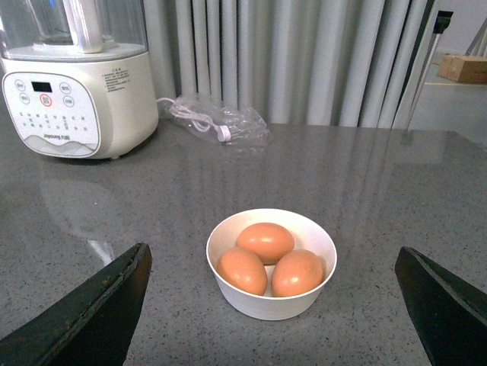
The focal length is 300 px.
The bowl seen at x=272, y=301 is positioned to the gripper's right.
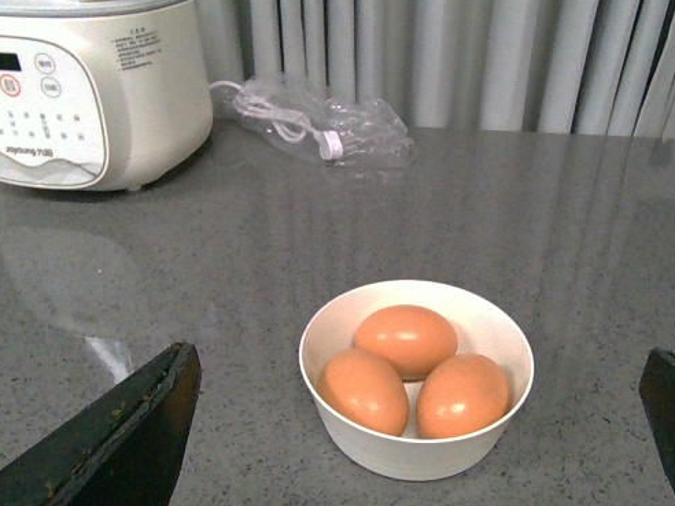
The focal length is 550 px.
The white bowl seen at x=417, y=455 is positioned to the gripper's right.
